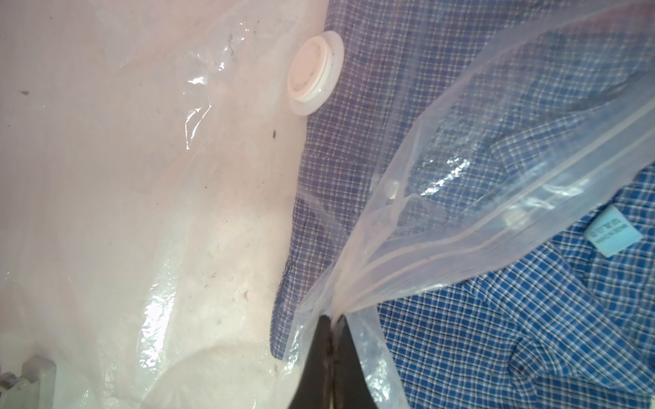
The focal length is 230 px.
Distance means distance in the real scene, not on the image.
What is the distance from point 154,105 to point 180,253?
13.0 cm

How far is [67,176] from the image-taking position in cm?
23.0

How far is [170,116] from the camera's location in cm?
20.8

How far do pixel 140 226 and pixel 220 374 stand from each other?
14.5 centimetres

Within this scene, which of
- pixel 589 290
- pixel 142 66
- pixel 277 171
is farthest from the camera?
pixel 142 66

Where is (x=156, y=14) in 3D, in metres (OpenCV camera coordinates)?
(-0.158, -0.161, 0.211)

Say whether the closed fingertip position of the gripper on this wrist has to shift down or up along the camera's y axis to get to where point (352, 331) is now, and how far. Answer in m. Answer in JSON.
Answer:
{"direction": "down", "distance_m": 0.041}

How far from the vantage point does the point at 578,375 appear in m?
0.110

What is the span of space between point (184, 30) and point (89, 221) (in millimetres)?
194

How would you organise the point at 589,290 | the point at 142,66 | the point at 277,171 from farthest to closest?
the point at 142,66
the point at 277,171
the point at 589,290

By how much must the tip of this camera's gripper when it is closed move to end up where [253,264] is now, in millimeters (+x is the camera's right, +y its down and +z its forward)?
(-62, 1, 99)

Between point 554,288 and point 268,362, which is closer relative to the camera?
point 554,288

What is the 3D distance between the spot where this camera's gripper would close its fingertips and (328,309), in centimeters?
0.8

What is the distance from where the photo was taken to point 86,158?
0.741 feet

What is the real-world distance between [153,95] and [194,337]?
21.0 cm

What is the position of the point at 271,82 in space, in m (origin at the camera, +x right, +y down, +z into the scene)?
(-0.045, -0.091, 0.188)

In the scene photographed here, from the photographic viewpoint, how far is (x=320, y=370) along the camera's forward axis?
66mm

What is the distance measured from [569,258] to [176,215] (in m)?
0.275

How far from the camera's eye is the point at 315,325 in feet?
0.288

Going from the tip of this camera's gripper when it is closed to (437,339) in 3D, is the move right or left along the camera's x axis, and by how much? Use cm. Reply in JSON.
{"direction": "right", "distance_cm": 6.5}

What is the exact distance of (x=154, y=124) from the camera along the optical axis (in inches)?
8.32

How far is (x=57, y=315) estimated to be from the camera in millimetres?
230

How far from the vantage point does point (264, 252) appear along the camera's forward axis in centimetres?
19.2

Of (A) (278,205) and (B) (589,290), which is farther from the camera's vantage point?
(A) (278,205)

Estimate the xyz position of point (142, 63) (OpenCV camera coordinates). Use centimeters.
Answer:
(-17.2, -12.0, 21.4)

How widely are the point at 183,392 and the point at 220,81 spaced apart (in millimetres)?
261

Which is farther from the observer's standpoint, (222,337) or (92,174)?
(92,174)
